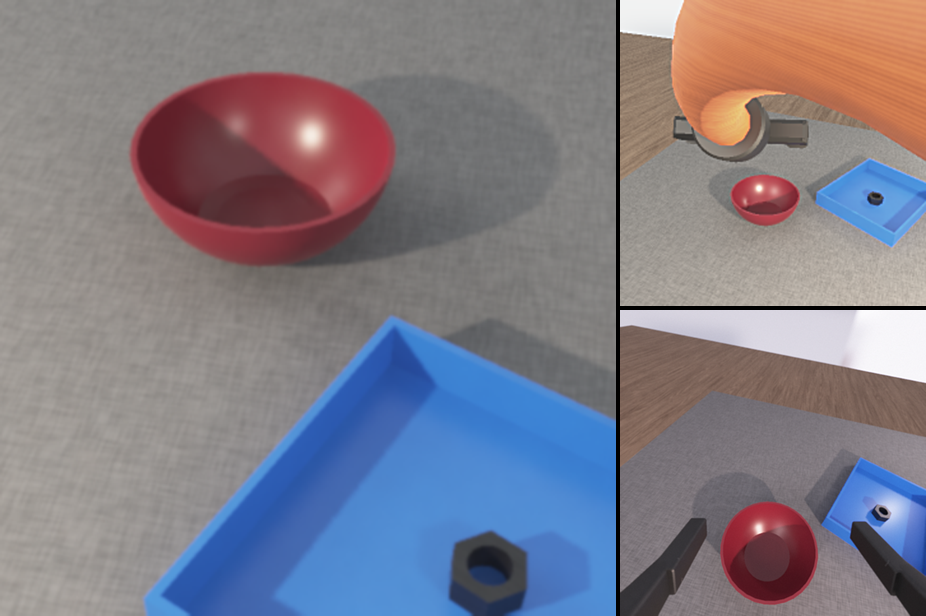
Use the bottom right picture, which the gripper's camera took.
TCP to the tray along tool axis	0.228 meters
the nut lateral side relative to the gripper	right
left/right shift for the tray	0.243 meters right
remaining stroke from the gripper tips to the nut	0.188 meters
